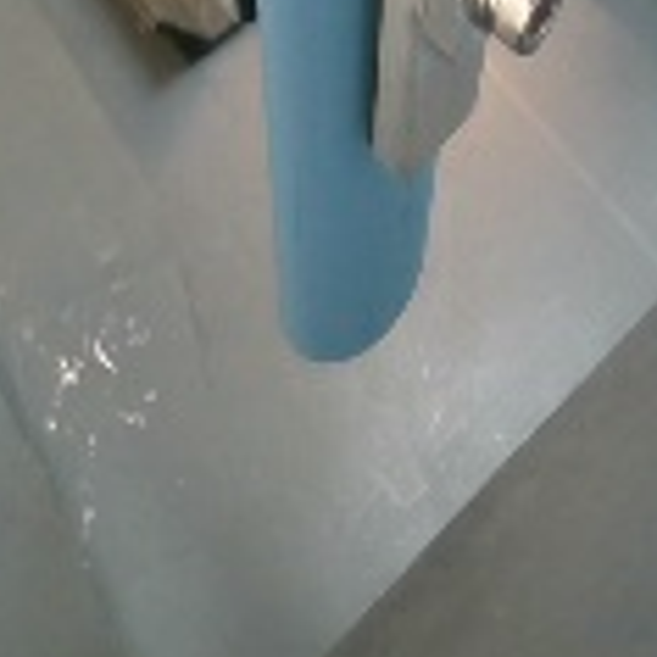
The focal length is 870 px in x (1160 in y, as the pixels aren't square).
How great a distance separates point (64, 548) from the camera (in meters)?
0.325

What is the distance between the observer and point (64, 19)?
16.91 inches

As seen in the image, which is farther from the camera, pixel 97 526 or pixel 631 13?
pixel 631 13

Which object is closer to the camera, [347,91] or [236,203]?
[347,91]

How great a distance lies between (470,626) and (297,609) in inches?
2.84

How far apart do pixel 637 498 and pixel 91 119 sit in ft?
0.887

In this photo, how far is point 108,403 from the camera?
36.0 cm

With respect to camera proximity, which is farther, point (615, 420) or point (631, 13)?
point (631, 13)

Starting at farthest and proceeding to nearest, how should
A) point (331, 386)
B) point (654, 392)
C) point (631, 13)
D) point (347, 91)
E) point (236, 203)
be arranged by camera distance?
1. point (631, 13)
2. point (236, 203)
3. point (331, 386)
4. point (654, 392)
5. point (347, 91)

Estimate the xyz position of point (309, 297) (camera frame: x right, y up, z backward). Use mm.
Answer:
(-4, 5, -177)

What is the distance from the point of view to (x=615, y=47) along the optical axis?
1.386ft

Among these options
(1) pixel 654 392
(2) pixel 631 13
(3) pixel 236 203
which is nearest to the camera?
(1) pixel 654 392

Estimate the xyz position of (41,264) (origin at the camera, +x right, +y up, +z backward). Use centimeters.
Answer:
(-12.7, 2.2, -38.2)

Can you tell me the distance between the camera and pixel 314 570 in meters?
0.338

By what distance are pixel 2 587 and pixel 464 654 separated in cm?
15.5

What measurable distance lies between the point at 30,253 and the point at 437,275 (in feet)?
0.591

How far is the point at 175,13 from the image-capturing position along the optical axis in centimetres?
40.0

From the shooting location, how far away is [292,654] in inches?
12.92

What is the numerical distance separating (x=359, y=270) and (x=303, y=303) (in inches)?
0.62

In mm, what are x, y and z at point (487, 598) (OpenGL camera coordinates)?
(52, -66, -295)

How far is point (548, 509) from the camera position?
12.22 inches

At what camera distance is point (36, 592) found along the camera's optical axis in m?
0.308

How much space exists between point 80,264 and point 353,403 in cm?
12.9
